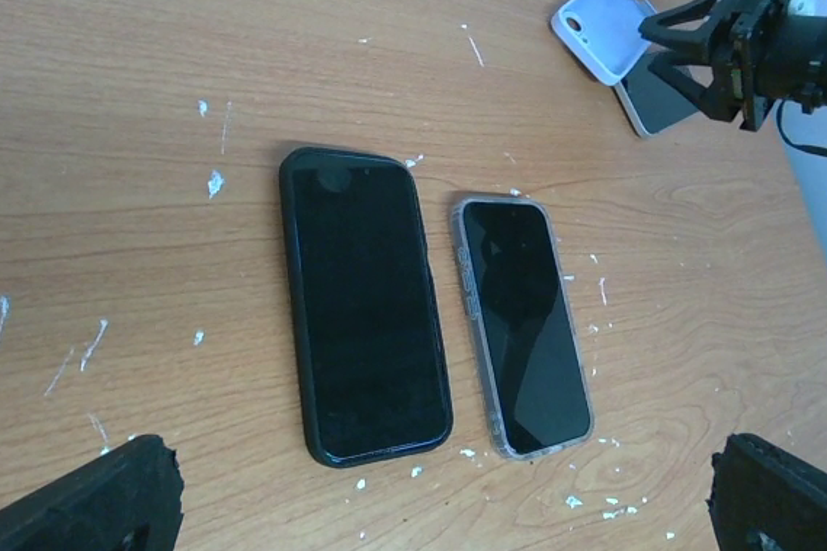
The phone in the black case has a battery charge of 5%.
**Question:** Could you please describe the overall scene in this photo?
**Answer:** Two phones in cases lie side by side on a wooden surface scattered with small white flecks and marks. Near the top right, a light blue phone case rests by a dark, flat device, with a black mechanical gripper above them. Dark gripper fingers are also visible in the bottom corners.

**Question:** Find the distance between the large phone near (362,326) and the camera. [inches] Answer in JSON.
**Answer:** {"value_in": 10.7}

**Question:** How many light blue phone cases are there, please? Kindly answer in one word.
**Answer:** One

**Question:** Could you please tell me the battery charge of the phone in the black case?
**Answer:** The phone in the black case has a battery charge of 5%.

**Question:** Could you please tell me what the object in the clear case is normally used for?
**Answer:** Making calls and sending messages

